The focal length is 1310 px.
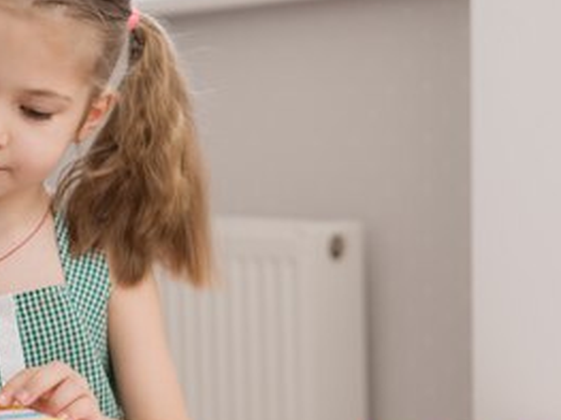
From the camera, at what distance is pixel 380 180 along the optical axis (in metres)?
1.82

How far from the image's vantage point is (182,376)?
198 centimetres

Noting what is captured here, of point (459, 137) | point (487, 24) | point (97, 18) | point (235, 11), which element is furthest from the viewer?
point (235, 11)

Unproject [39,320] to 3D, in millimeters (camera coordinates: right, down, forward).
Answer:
(-205, 95, 1134)

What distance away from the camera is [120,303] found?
47.5 inches

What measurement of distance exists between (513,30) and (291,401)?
662 mm

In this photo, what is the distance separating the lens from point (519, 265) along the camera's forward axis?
4.51 feet

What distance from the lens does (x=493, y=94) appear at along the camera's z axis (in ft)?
4.54

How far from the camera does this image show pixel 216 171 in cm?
206

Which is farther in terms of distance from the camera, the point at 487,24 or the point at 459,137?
the point at 459,137

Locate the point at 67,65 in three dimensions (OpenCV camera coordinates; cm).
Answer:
(-17, -12, 109)

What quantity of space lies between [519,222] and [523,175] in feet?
0.16

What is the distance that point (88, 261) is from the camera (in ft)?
3.93

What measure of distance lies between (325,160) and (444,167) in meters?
0.23

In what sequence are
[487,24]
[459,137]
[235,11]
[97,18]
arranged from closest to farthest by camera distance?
1. [97,18]
2. [487,24]
3. [459,137]
4. [235,11]

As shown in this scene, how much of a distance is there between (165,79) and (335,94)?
65cm

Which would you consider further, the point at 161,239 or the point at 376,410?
the point at 376,410

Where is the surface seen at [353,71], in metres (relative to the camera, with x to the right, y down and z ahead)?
(0.10, -0.19, 1.84)

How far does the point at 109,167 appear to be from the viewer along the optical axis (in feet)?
4.06

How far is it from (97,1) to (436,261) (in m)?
0.75

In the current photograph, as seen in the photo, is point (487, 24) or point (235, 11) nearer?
point (487, 24)

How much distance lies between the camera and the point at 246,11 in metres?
2.01

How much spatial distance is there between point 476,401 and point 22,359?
21.0 inches
